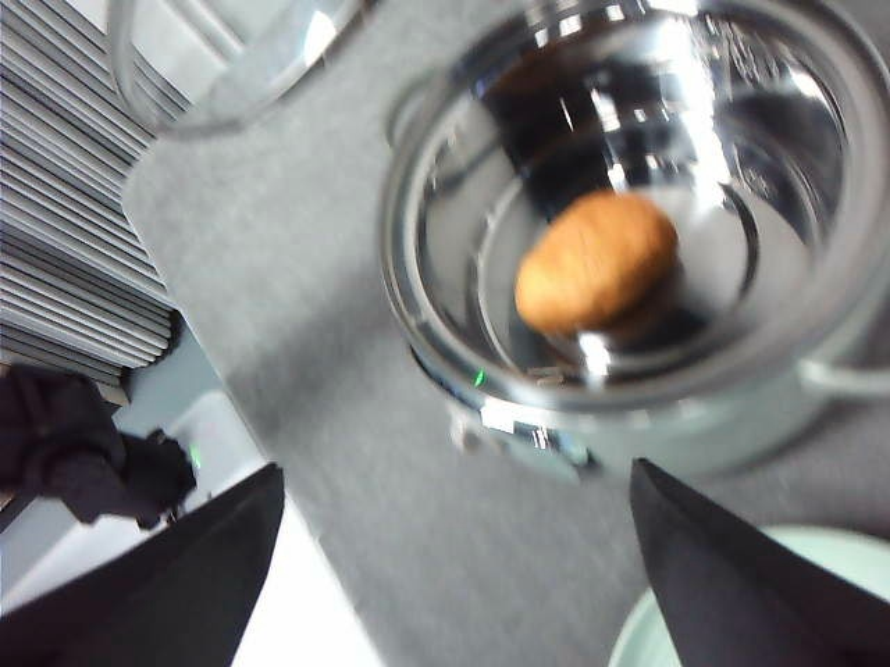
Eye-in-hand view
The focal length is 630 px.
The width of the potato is six centimetres.
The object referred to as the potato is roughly nine centimetres long.
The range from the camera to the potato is thirty-two centimetres.
